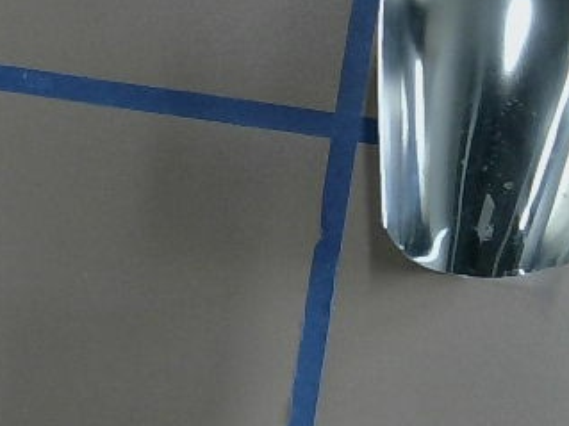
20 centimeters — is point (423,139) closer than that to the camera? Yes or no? no
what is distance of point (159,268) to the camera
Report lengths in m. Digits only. 0.314
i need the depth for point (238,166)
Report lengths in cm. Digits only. 31.5
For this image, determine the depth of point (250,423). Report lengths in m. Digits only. 0.311
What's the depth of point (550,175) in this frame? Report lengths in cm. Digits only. 28.7
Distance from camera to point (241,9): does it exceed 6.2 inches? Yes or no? yes
